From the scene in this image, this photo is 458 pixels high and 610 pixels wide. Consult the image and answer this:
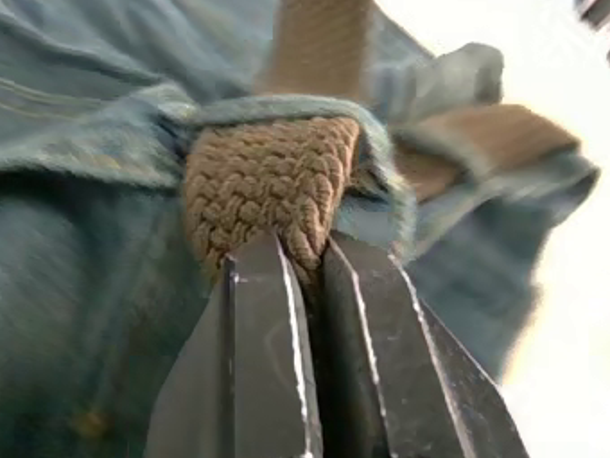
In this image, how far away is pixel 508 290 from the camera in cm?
25.3

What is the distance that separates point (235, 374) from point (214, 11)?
0.273 metres

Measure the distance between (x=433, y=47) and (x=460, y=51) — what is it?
3.67 inches

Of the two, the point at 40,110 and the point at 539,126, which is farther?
the point at 539,126

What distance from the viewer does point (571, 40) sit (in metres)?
0.634

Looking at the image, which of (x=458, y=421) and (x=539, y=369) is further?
(x=539, y=369)

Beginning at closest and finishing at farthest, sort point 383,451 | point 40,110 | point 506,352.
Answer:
point 383,451 < point 40,110 < point 506,352

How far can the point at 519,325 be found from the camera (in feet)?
0.829

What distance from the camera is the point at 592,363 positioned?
272 mm

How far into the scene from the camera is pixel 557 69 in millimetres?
551

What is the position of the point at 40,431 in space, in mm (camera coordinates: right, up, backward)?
(-48, -37, -125)

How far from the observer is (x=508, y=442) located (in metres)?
0.064

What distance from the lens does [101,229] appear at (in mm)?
140

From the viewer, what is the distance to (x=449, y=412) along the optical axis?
64 millimetres

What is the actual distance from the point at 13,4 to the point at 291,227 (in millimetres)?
183

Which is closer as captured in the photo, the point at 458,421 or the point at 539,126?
the point at 458,421

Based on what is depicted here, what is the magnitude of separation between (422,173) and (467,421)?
0.195 m

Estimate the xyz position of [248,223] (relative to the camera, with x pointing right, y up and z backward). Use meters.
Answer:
(-0.008, 0.001, -0.096)

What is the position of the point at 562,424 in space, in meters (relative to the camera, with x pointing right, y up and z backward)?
(0.083, -0.063, -0.236)

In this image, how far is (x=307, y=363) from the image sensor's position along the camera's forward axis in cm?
6.8

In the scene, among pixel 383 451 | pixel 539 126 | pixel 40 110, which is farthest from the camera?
pixel 539 126

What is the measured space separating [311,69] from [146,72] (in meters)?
0.104

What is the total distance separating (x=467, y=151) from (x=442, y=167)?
1.6cm
